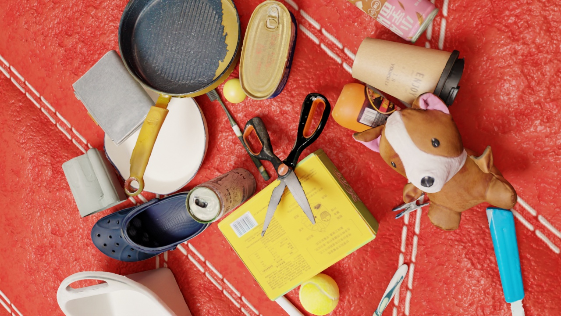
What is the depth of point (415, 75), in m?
0.51
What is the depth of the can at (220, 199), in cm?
63.5
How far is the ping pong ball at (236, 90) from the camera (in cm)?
65.9
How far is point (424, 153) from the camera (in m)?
0.46
